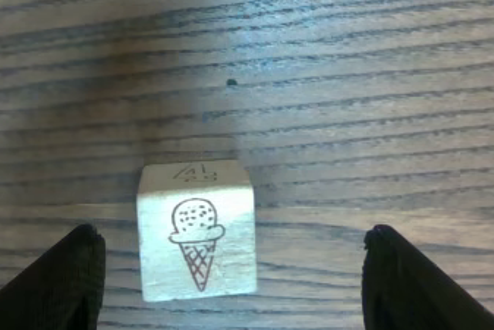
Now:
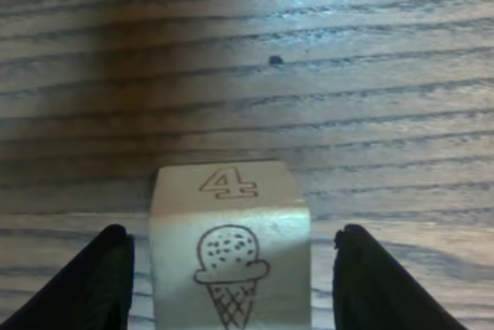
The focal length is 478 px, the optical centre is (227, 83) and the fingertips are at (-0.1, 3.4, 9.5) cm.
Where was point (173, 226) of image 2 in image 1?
[154, 200]
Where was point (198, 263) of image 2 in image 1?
[172, 227]
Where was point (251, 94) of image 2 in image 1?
[213, 108]
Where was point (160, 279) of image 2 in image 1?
[144, 240]
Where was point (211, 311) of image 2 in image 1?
[183, 264]
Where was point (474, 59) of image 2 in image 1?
[382, 80]
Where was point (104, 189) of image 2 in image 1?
[101, 184]
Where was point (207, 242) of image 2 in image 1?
[179, 211]
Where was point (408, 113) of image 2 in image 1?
[334, 122]
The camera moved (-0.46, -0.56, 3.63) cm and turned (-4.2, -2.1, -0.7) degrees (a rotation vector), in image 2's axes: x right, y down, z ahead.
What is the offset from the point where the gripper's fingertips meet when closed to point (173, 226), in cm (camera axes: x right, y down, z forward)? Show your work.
Same point in image 1: (154, 200)
Lens distortion: small
With the camera's turn undone = (154, 200) rotated by (4.2, 2.1, 0.7) degrees = (172, 162)
Shift in y = 162 − 226 = -64 px
Pixels from centre = 162 − 83 = 79 px
Depth = (focal length × move down − pixels from centre × move ahead) ÷ shift = (478 × (-0.56) − 79 × 3.63) ÷ (-64) = (-267.68 − 286.77) ÷ (-64) = -554.45 ÷ (-64) = 8.7 cm
Right of the camera = (x − centre x) × depth ÷ focal length = (173 − 227) × 8.7 ÷ 478 = -1.0 cm
Down from the camera = (y − centre y) × depth ÷ focal length = (226 − 83) × 8.7 ÷ 478 = 2.6 cm
From the fingertips = (right, down, depth) − fingertips = (-1.0, 2.6, 8.7) − (-0.1, 3.4, 9.5) = (-0.9, -0.8, -0.8) cm
Is that point where the fingertips would close? maybe
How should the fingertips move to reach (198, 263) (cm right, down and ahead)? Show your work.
Same point in image 1: (172, 227)
Lens distortion: small
With the camera's turn undone = (172, 227) rotated by (4.2, 2.1, 0.7) degrees = (189, 189)
Shift in y = 189 − 263 = -74 px
Pixels from centre = 189 − 83 = 106 px
Depth = (focal length × move down − pixels from centre × move ahead) ÷ shift = (478 × (-0.56) − 106 × 3.63) ÷ (-74) = (-267.68 − 384.78) ÷ (-74) = -652.46 ÷ (-74) = 8.8 cm
Right of the camera = (x − centre x) × depth ÷ focal length = (198 − 227) × 8.8 ÷ 478 = -0.5 cm
Down from the camera = (y − centre y) × depth ÷ focal length = (263 − 83) × 8.8 ÷ 478 = 3.3 cm
From the fingertips = (right, down, depth) − fingertips = (-0.5, 3.3, 8.8) − (-0.1, 3.4, 9.5) = (-0.4, -0.1, -0.7) cm
Is that point where the fingertips would close? yes
